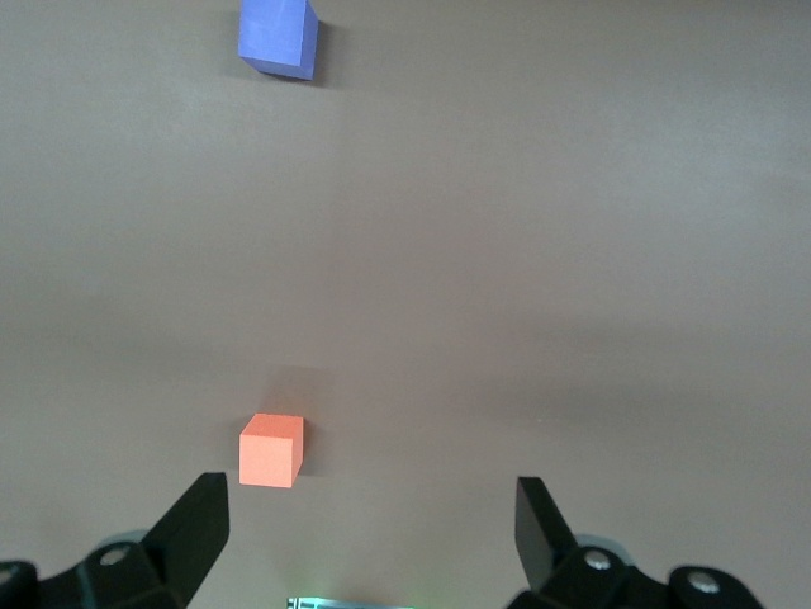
Suppose the robot wants the orange block @ (273,451) dead centre in its view. Should it rotate the camera right or left? -> left
Would a gripper starting at the right edge of the image have more or less risk of hitting the purple block @ (278,37) than one at the left edge? -> less
When the gripper slides sideways to push the orange block @ (273,451), which side of the gripper trails, left or right, from the camera's view? -> right
